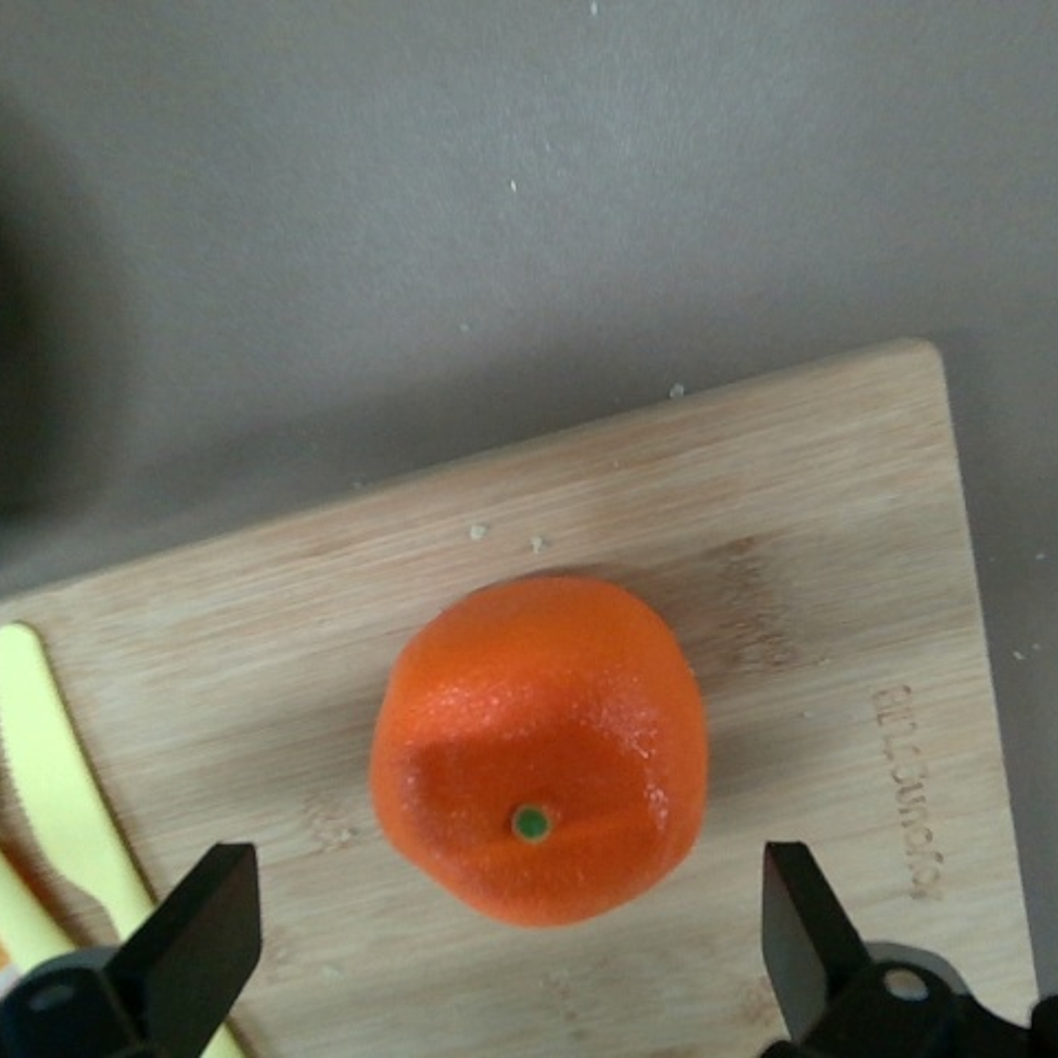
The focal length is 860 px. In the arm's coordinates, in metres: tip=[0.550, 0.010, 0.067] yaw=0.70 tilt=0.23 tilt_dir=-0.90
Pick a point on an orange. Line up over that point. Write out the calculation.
Orange: at (538, 770)
Going straight down, the gripper lands at: (514, 845)
Error right in the picture ~ 0.005 m
Error up in the picture ~ 0.015 m
Picture right, in the arm's axes = (cos(yaw), sin(yaw)) = (cos(0.70), sin(0.70)) = (0.765, 0.644)
Picture up, in the arm's axes = (-sin(yaw), cos(yaw)) = (-0.644, 0.765)
Move = error right * picture right + error up * picture up = 0.005 * (0.765, 0.644) + 0.015 * (-0.644, 0.765) = (-0.006, 0.015) m
Goal = tip + move = (0.550, 0.010) + (-0.006, 0.015) = (0.544, 0.025) m
Distance to move = sqrt((-0.006)**2 + 0.015**2) = 0.016 m
Lined up before the move (within 0.02 m)? 0.016 < 0.02, so yes
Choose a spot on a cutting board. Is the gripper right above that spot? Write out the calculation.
Cutting board: at (783, 512)
Going straight down, the gripper lands at: (514, 845)
Error right in the picture ~ 0.064 m
Error up in the picture ~ 0.051 m
Picture right, in the arm's axes = (cos(yaw), sin(yaw)) = (cos(0.70), sin(0.70)) = (0.765, 0.644)
Picture up, in the arm's axes = (-sin(yaw), cos(yaw)) = (-0.644, 0.765)
Move = error right * picture right + error up * picture up = 0.064 * (0.765, 0.644) + 0.051 * (-0.644, 0.765) = (0.016, 0.080) m
Goal = tip + move = (0.550, 0.010) + (0.016, 0.080) = (0.566, 0.090) m
Distance to move = sqrt(0.016**2 + 0.080**2) = 0.082 m
Lined up (within 0.02 m)? 0.082 >= 0.02, so no
